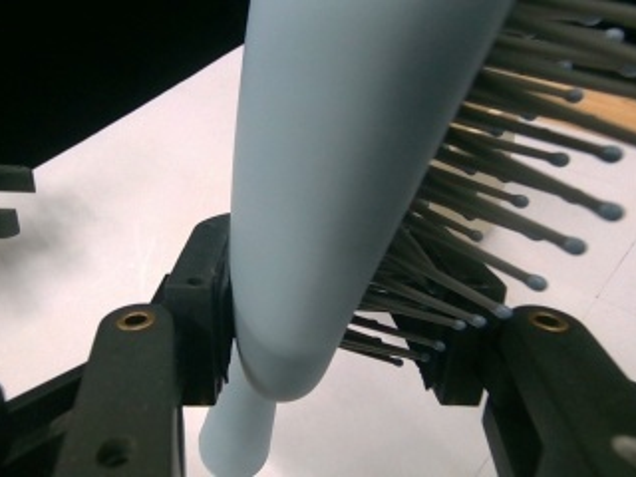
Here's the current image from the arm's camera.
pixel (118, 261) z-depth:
351 millimeters.
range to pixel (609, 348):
248 millimeters.
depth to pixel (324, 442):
233 millimeters.
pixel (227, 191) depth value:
392 millimeters.
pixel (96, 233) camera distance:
380 millimeters.
